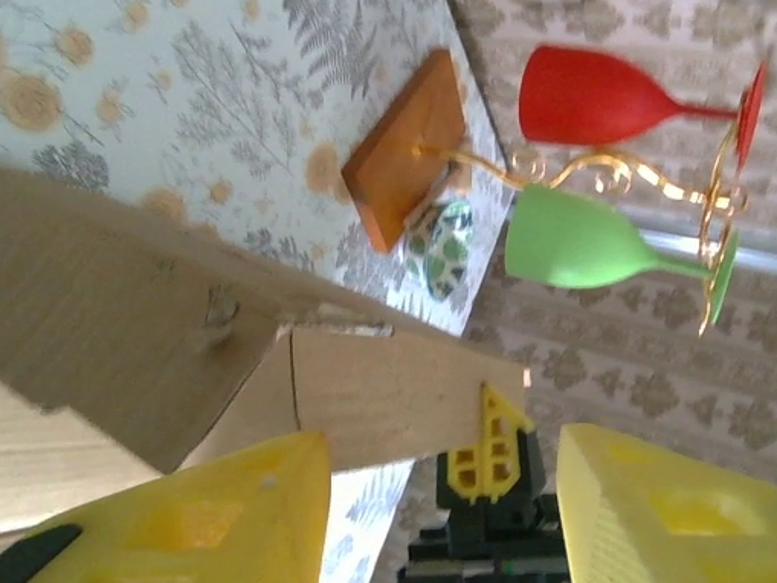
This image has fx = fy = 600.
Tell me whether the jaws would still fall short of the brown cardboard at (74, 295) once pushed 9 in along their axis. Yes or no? no
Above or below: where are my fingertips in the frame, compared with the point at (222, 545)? above
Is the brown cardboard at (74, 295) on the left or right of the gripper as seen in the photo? left
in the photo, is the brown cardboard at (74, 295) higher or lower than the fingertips higher
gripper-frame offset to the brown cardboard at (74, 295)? left 4.8 in; down 1.2 in; forward 3.8 in
